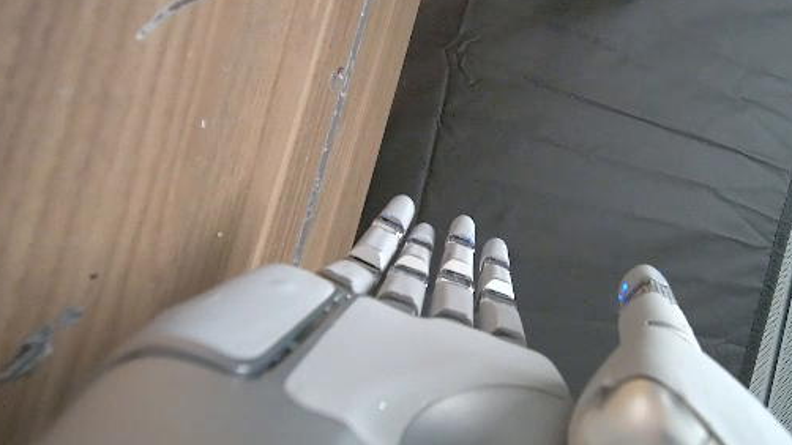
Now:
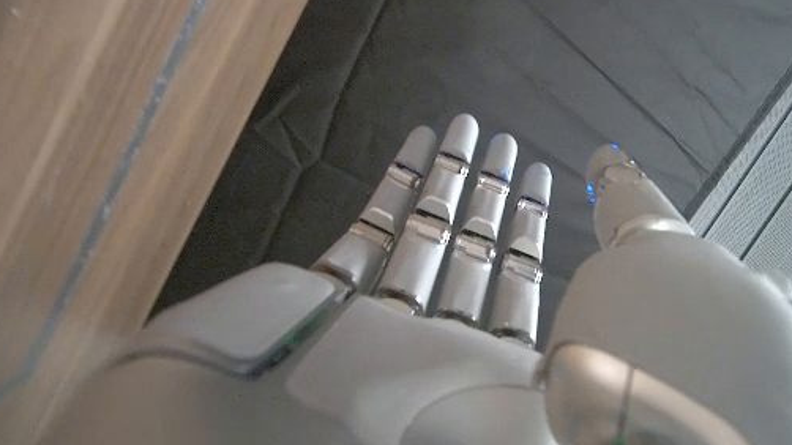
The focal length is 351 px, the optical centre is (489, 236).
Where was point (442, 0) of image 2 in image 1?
[483, 116]
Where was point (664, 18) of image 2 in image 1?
[684, 52]
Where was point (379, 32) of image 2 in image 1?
[437, 162]
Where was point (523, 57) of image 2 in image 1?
[565, 135]
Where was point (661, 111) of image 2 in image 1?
[715, 132]
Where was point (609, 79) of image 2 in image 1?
[653, 123]
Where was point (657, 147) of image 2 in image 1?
[724, 166]
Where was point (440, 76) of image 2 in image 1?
[498, 178]
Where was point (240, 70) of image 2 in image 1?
[340, 232]
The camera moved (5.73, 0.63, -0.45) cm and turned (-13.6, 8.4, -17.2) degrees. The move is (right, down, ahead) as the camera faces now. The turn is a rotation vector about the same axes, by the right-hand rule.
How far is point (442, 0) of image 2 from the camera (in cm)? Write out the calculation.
Match in image 1: (483, 116)
Lens distortion: small, but non-square pixels can throw off triangulation
Estimated depth ≈ 55.4 cm
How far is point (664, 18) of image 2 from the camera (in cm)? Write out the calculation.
Match in image 1: (684, 52)
Lens distortion: small, but non-square pixels can throw off triangulation
Estimated depth ≈ 65.8 cm
